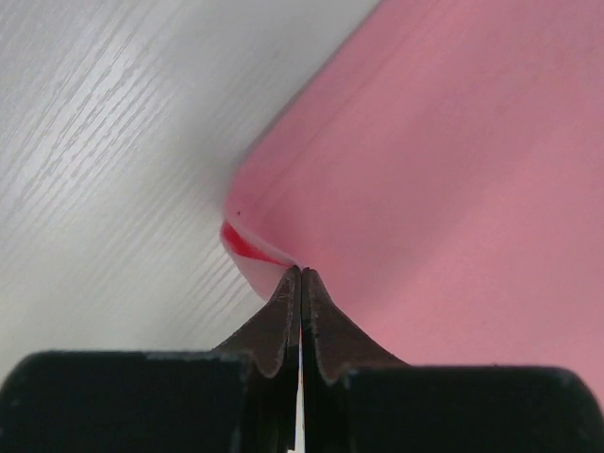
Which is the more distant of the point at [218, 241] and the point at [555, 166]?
The point at [555, 166]
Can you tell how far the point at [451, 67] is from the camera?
Approximately 18.6 cm
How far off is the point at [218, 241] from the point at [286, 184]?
Approximately 4.1 cm
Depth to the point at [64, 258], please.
Approximately 17.4 cm
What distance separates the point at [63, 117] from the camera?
Approximately 15.5 cm
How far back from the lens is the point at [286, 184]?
Approximately 18.6 cm
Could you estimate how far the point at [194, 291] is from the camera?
Approximately 19.4 cm
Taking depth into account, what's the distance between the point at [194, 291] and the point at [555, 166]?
Approximately 20.2 cm
